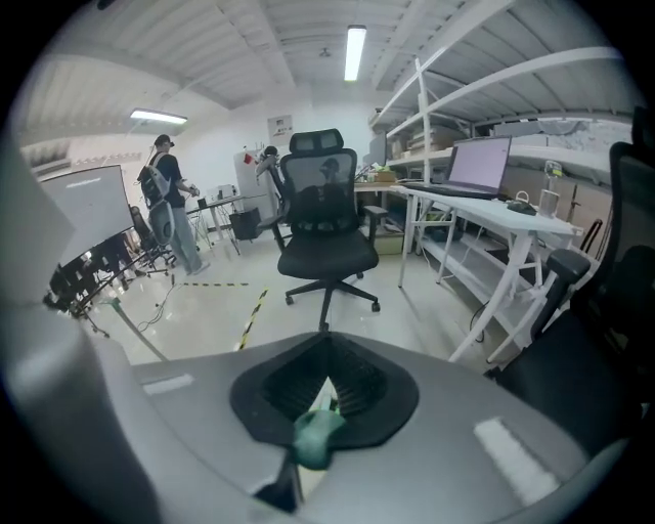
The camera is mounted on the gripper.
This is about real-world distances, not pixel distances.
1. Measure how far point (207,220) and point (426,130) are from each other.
4.59 m.
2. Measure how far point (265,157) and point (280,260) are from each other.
1.47 m.
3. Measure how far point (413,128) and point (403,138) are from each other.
0.20 m.
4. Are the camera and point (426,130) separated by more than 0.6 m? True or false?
True.
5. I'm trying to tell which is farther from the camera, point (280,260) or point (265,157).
Point (265,157).
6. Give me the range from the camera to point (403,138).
1.59 m.
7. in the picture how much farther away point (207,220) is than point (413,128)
1.86 m.
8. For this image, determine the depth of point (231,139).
2.45 m.
